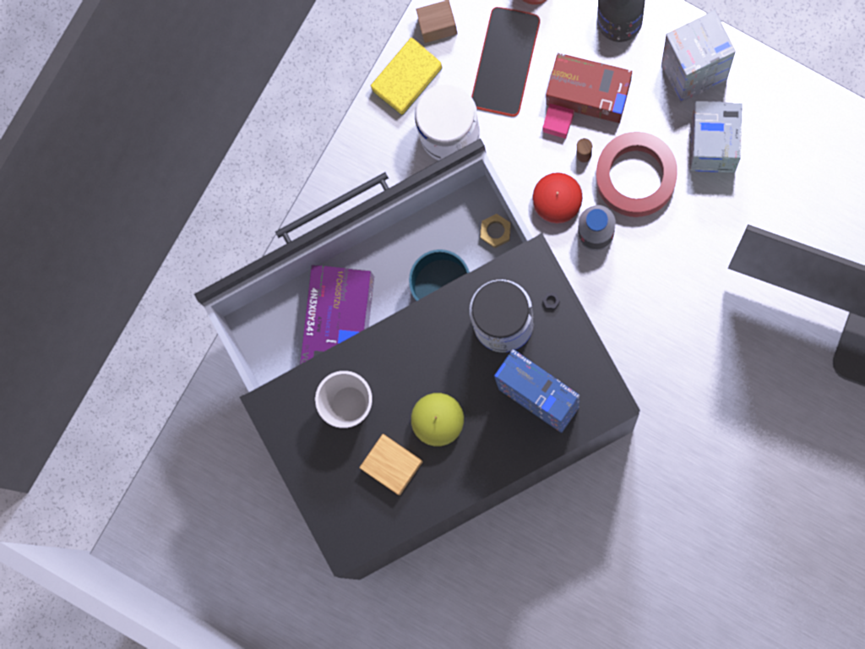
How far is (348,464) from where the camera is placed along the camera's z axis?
3.12 metres

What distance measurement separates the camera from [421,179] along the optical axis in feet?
10.37

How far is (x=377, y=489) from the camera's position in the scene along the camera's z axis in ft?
10.21

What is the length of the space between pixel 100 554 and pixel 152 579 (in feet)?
0.27

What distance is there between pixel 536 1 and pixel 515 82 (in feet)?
0.39

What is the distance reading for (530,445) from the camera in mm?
3106

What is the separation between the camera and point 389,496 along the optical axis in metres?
3.11

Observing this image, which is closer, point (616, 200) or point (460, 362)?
point (460, 362)

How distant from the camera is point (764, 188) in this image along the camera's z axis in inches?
135.97

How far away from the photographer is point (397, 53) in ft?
11.39

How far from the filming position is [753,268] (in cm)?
328.3

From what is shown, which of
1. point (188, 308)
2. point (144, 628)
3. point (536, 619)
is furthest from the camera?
point (188, 308)

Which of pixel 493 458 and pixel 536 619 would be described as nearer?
pixel 493 458

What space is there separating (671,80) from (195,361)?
1.10 metres

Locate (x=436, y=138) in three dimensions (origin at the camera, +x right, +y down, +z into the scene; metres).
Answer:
(0.005, -0.255, 3.338)

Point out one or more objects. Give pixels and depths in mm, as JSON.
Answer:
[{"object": "block", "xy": [391, 464], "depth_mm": 3087}, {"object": "jar", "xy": [446, 120], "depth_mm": 3340}]

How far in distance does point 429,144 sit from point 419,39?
0.21 m

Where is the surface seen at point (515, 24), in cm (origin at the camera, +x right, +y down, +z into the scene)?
(11.9, -43.1, 349.2)
